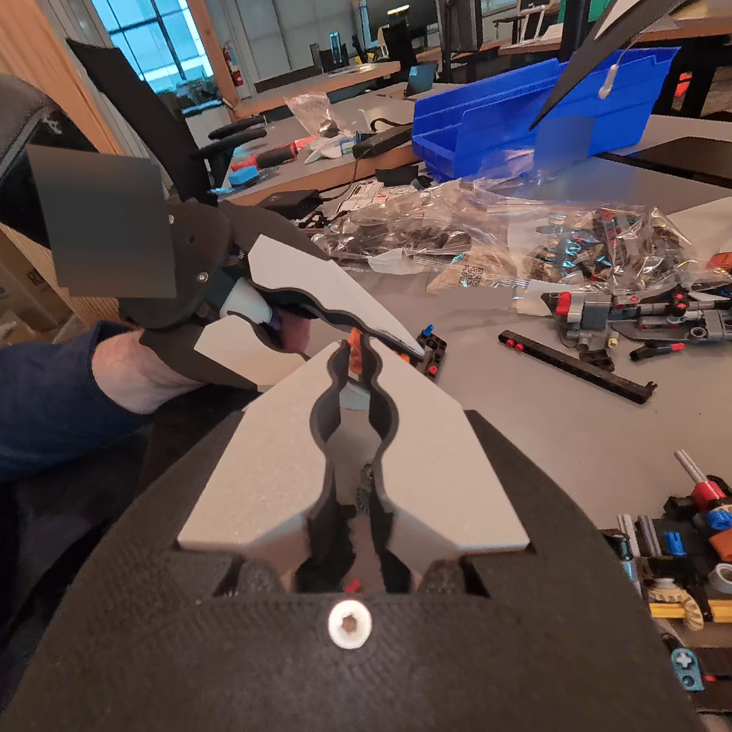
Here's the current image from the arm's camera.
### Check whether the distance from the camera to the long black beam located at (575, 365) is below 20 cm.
no

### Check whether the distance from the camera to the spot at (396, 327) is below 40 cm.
yes

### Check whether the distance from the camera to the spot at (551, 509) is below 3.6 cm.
no

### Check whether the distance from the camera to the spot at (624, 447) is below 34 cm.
yes

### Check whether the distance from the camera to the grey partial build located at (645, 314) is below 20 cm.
no

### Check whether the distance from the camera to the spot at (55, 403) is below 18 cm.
no

